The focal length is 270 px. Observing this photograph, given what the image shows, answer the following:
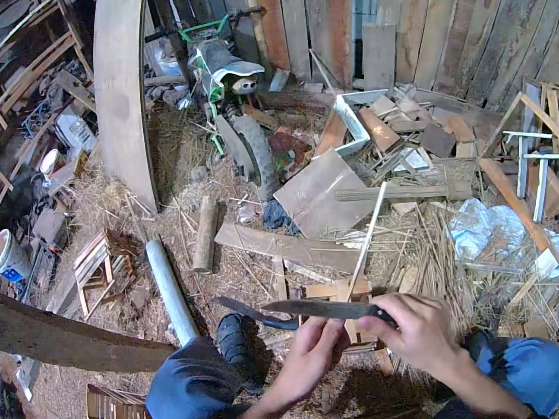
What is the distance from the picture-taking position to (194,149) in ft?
4.421

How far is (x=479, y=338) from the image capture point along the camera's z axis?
0.574 m

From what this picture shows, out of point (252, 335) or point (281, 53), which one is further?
point (281, 53)

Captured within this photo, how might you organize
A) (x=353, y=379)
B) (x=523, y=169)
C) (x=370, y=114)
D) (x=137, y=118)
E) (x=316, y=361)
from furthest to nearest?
(x=370, y=114), (x=137, y=118), (x=523, y=169), (x=353, y=379), (x=316, y=361)

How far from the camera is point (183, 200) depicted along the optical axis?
1.258m

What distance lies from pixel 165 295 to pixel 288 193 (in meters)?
0.607

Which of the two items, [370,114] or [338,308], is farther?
[370,114]

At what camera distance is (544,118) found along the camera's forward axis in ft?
1.971

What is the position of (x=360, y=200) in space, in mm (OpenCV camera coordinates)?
(289, -33, 924)

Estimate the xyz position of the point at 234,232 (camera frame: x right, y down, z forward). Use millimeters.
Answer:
(-183, 89, 1058)

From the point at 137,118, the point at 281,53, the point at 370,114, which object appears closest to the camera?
the point at 137,118

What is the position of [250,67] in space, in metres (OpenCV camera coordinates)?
(-0.108, -0.443, 0.746)

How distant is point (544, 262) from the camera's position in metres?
0.626

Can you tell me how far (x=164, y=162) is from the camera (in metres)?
1.318

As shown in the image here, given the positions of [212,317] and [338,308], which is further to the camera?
[212,317]

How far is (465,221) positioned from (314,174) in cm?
62.8

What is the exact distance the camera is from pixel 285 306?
273mm

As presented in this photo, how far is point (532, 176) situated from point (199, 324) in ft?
4.971

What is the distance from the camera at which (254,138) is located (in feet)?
3.063

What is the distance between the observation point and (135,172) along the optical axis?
1182mm

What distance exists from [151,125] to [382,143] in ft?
4.282

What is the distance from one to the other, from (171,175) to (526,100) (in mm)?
1689

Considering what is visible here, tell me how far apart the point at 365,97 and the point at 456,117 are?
0.508 meters
